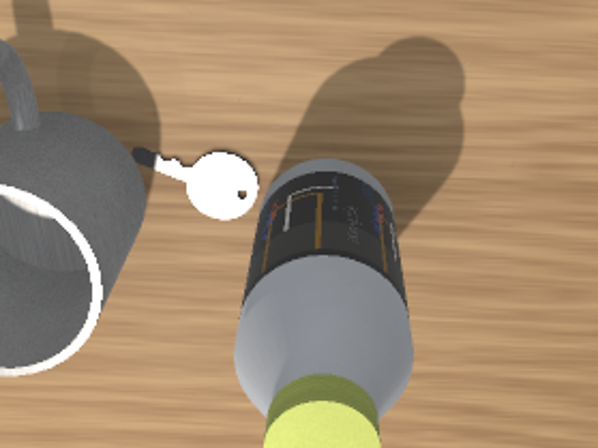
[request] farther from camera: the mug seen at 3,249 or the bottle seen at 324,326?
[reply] mug
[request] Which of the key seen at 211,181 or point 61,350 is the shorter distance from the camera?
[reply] point 61,350
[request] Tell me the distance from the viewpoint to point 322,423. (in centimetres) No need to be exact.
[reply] 25
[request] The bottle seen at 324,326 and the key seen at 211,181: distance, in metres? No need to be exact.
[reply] 0.13
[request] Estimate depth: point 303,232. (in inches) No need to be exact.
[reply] 12
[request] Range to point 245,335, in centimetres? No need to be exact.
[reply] 29
